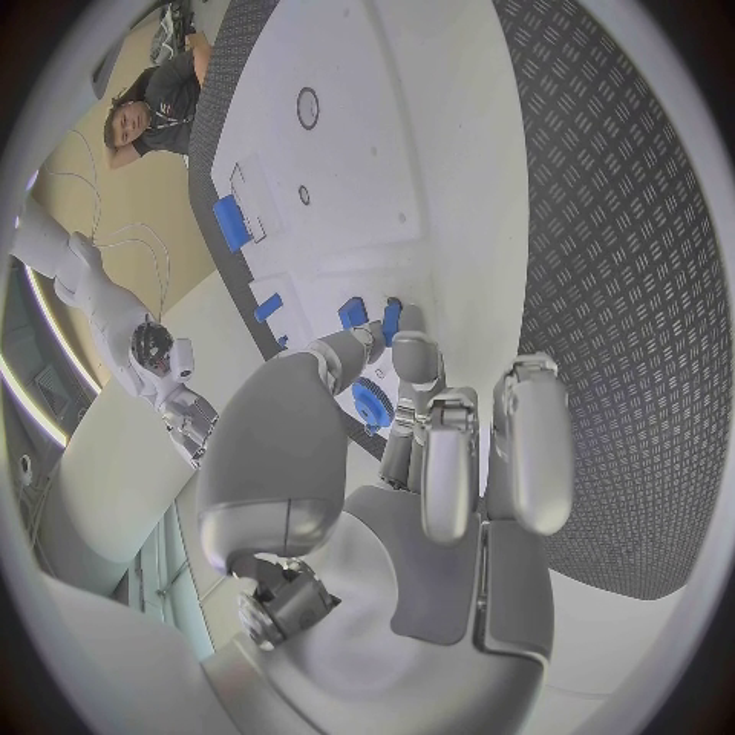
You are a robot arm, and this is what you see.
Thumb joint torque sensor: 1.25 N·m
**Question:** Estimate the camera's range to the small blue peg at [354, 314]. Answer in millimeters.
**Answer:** 147

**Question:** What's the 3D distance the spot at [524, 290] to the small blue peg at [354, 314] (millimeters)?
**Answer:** 108

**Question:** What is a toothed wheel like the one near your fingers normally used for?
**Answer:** It meshes with other toothed parts to pass on turning motion.

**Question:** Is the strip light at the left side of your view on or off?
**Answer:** It's on

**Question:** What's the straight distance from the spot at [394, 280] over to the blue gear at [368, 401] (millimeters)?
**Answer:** 133

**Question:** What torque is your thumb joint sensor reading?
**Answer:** 1.25 N·m

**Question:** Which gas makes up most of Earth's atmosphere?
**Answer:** Nitrogen

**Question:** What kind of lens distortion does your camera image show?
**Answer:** Fisheye distortion

